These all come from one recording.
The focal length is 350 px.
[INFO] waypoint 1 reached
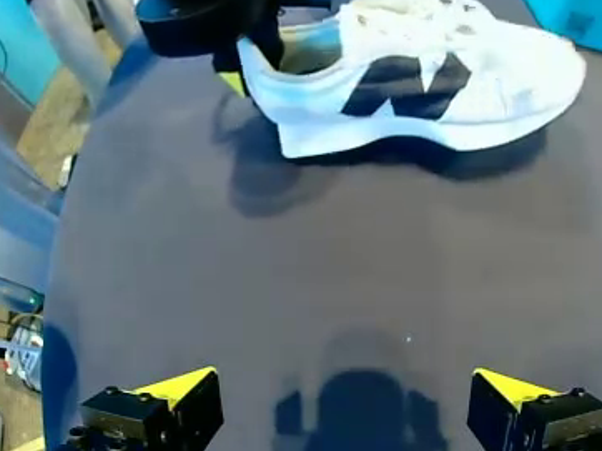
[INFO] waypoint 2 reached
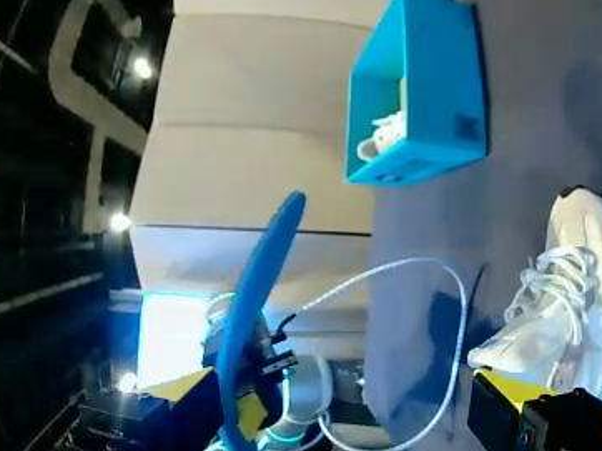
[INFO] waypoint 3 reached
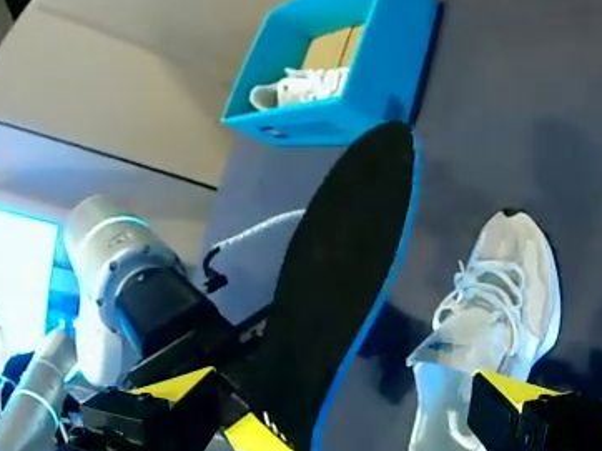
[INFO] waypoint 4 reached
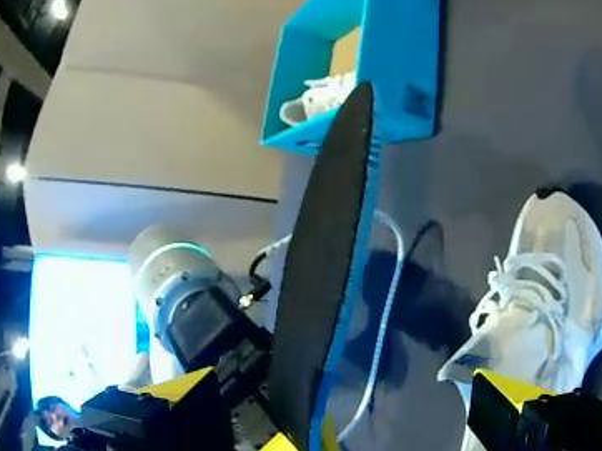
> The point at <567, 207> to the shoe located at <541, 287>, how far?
7.5 cm
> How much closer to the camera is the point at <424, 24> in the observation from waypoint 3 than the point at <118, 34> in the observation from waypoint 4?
115.2 cm
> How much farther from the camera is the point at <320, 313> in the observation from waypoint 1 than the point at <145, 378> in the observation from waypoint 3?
7.9 cm
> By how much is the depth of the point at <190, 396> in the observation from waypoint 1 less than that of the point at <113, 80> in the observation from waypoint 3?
145.4 cm
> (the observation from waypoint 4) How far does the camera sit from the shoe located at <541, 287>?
22.4 cm
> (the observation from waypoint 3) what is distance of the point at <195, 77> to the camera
182.9 cm
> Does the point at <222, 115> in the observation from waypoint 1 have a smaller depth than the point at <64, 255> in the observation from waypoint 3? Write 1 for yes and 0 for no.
1
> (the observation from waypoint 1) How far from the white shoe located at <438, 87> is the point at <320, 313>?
20.0 cm
